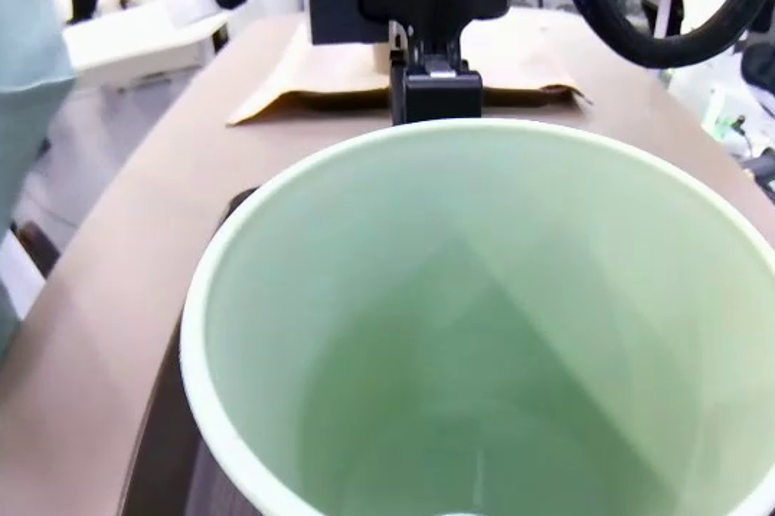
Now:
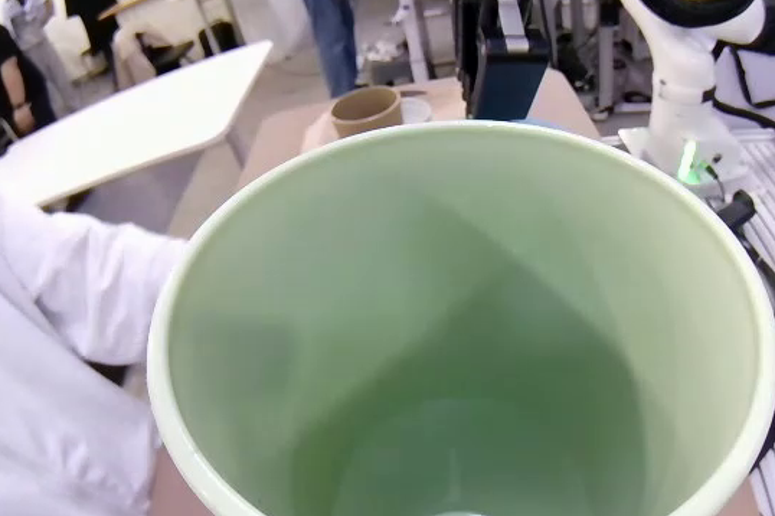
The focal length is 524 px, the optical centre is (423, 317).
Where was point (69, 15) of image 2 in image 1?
out of view
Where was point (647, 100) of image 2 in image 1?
hidden
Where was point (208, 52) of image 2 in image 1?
hidden
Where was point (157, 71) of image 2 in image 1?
hidden
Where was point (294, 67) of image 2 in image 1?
hidden
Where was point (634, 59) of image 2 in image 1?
hidden
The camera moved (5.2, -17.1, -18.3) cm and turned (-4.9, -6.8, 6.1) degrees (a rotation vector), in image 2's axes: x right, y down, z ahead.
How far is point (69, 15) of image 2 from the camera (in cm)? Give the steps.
Same point in image 1: out of view, so can't triangulate
Depth ≈ 308.6 cm
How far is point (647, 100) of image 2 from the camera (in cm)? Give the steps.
Same point in image 1: hidden, so can't triangulate
Depth ≈ 245.4 cm
